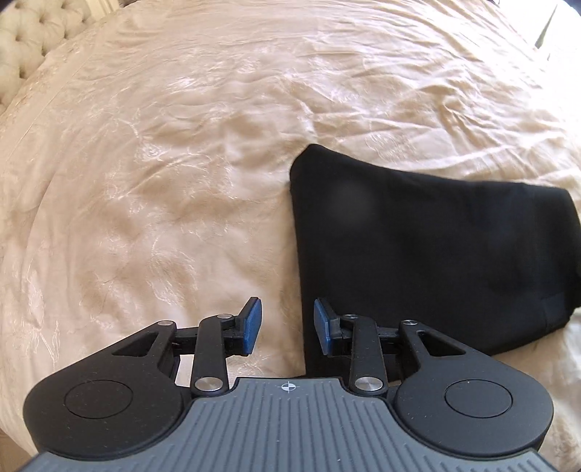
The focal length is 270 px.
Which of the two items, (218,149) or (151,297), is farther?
(218,149)

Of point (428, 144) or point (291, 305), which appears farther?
point (428, 144)

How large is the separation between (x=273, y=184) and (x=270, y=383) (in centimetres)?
20.8

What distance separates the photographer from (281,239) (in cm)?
22.8

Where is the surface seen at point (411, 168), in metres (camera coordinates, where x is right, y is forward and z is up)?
(0.124, 0.246, 0.074)

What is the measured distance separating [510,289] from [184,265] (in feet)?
0.960

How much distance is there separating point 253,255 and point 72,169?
0.338 meters

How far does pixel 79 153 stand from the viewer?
315 mm

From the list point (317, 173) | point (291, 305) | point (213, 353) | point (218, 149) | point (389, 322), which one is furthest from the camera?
point (218, 149)

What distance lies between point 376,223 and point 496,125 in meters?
0.279

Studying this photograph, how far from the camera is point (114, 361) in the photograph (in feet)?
0.202

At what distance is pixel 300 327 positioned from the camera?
0.642 feet

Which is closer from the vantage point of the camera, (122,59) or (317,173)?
(317,173)

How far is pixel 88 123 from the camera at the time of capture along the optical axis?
0.349m

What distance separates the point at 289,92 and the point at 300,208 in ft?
0.582

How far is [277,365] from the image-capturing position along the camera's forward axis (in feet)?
0.602

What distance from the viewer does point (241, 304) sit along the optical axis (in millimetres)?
207

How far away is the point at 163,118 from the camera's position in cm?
30.8

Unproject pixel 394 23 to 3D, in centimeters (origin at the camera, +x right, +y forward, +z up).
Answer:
(23.4, 41.7, 48.2)

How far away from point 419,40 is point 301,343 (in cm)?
56.2

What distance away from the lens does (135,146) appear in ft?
0.967

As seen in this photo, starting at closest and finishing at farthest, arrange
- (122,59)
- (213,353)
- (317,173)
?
(213,353) → (317,173) → (122,59)

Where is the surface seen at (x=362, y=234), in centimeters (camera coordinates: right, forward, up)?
(5.7, 20.5, 0.5)
